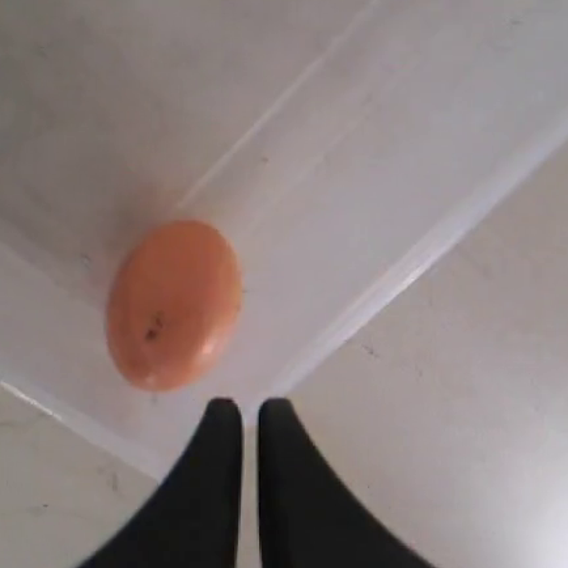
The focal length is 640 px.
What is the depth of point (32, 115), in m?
0.202
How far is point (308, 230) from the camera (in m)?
0.243
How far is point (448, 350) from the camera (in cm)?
28.4
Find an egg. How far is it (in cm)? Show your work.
Position in the image: (173, 305)
Opposite edges: (145, 389), (201, 222)
Size in pixels = sqrt((201 - 145)^2 + (389 - 222)^2) = 176 px
Physical size: about 5.6 cm
Distance = focal length * physical size / size in pixels = 640 * 5.6 / 176 = 20.4 cm
